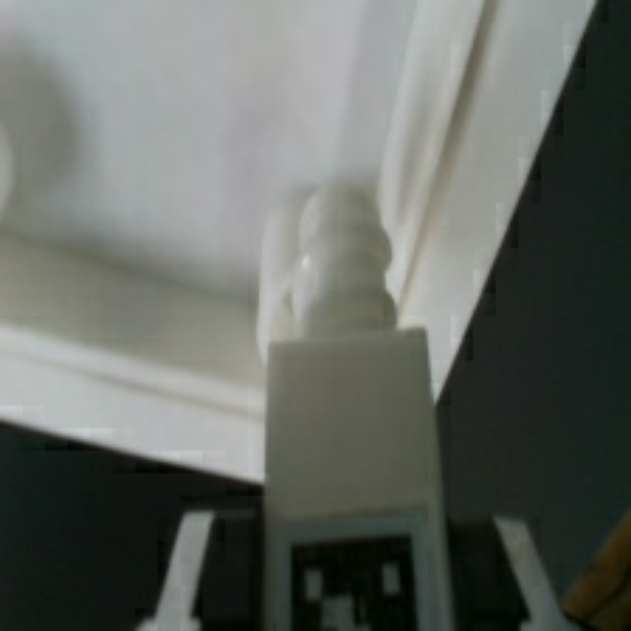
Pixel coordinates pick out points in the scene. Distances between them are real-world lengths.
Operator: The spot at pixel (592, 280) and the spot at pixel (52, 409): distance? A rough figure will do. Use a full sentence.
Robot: A string stretched from the spot at pixel (592, 280) to the spot at pixel (52, 409) would measure 198 millimeters.
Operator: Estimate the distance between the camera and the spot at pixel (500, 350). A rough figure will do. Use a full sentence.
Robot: Relative to the camera, the spot at pixel (500, 350) sits at a depth of 186 millimeters.
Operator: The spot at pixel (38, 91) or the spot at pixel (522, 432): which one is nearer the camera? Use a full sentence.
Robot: Out of the spot at pixel (38, 91) and the spot at pixel (522, 432), closest to the camera is the spot at pixel (38, 91).
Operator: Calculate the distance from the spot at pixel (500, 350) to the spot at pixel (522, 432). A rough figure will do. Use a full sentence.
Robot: Taking depth into account, the spot at pixel (500, 350) and the spot at pixel (522, 432) are 36 millimeters apart.
